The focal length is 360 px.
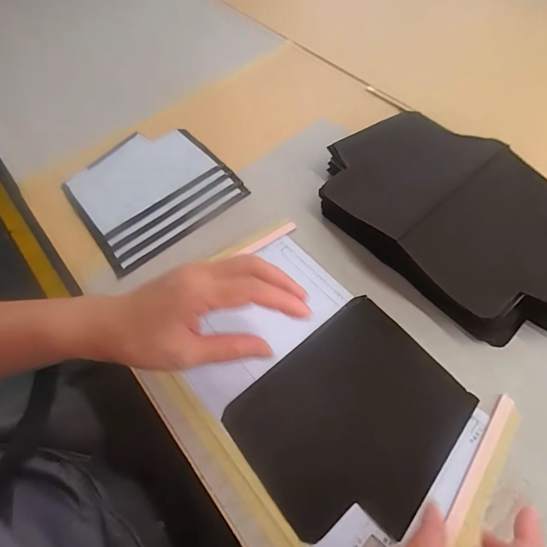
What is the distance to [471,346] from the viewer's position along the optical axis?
325 mm

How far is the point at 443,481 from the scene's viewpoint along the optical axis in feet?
0.92

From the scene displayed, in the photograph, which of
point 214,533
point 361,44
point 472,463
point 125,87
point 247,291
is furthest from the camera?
point 361,44

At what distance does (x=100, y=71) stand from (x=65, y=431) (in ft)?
2.92

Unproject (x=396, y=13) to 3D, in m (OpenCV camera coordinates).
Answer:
(0.463, -0.982, 1.247)

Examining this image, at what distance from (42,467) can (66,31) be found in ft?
3.12

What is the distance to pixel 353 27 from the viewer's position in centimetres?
134.5

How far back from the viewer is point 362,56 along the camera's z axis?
4.922 feet

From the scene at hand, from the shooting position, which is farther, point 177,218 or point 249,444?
point 177,218

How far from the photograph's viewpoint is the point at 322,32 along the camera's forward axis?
1.39 m

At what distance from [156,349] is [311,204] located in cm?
23.7

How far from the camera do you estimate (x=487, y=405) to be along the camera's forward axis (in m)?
0.30

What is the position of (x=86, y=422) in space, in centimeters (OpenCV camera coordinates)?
(-19.7, 15.5, 41.5)

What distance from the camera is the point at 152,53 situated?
0.91 m

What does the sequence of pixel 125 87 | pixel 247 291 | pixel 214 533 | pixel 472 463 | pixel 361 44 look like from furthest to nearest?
1. pixel 361 44
2. pixel 125 87
3. pixel 214 533
4. pixel 472 463
5. pixel 247 291

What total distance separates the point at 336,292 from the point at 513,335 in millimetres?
165

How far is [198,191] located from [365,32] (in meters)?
1.36

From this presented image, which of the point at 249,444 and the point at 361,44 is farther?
the point at 361,44

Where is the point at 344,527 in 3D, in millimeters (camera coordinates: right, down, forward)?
(53, 184, 280)

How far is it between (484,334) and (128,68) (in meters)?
1.03

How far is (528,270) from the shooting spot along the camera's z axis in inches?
12.58

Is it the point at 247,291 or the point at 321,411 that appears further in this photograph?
the point at 321,411

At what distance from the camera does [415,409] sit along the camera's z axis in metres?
0.30
